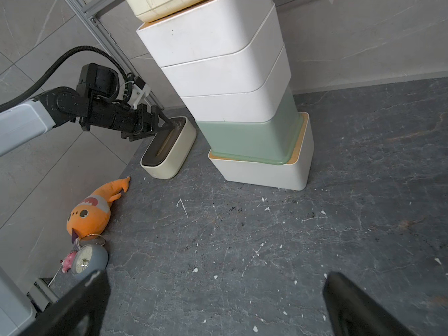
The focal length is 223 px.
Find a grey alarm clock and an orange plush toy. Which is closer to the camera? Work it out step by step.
Grey alarm clock: at (88, 259), depth ~ 57.2 cm
Orange plush toy: at (95, 209), depth ~ 65.0 cm
Depths: 57.2 < 65.0
Closer: grey alarm clock
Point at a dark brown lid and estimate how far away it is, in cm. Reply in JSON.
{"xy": [165, 149], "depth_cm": 66.8}
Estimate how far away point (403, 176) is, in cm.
40.5
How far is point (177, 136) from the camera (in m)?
0.680
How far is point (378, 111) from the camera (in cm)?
50.3
